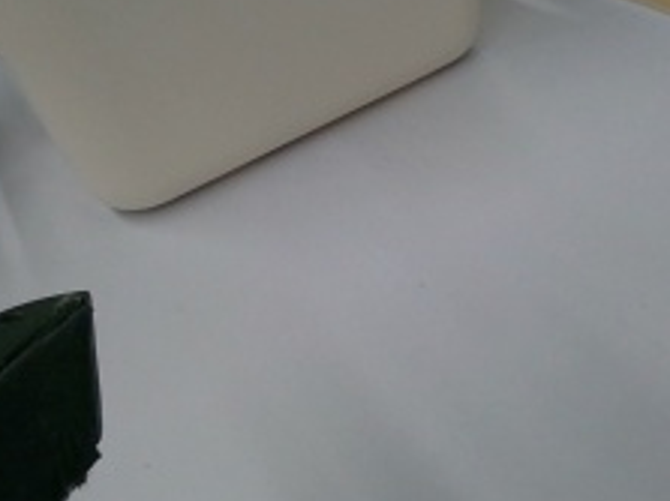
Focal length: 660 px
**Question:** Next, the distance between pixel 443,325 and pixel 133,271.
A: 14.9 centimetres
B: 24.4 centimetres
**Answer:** A

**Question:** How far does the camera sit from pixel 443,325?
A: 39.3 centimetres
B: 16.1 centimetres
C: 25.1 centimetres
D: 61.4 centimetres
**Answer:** C

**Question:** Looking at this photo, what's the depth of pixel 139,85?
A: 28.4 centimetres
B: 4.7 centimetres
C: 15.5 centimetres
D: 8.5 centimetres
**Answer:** A

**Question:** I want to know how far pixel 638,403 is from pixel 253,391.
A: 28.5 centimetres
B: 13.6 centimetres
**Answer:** B

